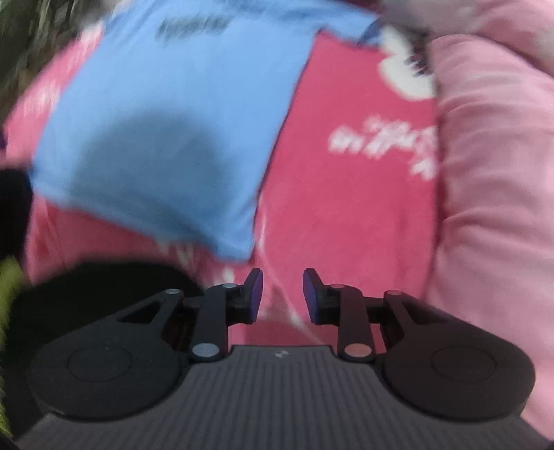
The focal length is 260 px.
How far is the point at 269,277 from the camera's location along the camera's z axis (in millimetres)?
141

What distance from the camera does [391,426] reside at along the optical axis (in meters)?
0.035

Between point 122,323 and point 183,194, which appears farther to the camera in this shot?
point 183,194

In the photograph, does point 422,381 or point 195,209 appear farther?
point 195,209

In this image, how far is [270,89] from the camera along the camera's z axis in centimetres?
19.2

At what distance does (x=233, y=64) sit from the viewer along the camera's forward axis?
205 mm

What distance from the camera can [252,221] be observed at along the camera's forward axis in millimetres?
154

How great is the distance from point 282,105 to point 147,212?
12.7 centimetres

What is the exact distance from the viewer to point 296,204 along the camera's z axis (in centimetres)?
15.6

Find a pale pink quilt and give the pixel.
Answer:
(492,173)

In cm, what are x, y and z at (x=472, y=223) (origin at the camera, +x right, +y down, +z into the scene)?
(12.1, -0.3, 13.1)

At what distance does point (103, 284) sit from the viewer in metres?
0.147

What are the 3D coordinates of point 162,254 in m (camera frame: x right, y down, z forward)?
(-0.075, 0.017, 0.152)

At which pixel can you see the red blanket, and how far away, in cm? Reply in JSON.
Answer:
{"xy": [346, 207], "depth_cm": 15.3}

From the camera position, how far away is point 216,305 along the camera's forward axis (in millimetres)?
80

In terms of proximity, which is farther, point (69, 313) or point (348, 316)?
point (69, 313)

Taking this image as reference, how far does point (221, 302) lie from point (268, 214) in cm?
8.1

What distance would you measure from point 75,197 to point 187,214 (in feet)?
0.407

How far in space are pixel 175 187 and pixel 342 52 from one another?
20.5 cm
